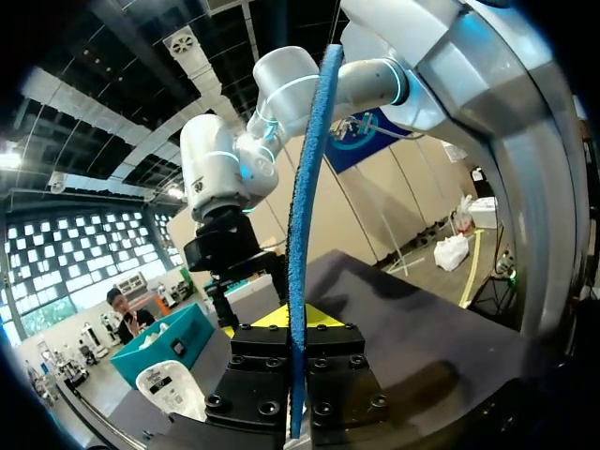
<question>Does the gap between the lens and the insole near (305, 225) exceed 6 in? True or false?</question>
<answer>False.</answer>
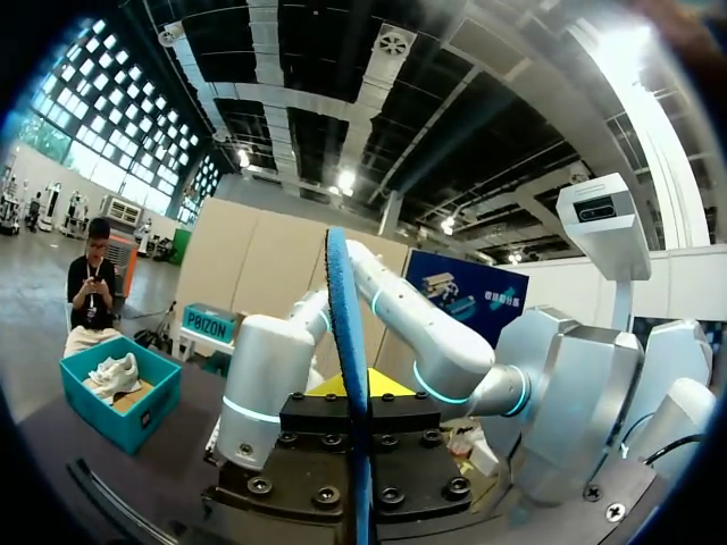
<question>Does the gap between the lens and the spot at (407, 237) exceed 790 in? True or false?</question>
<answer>False.</answer>
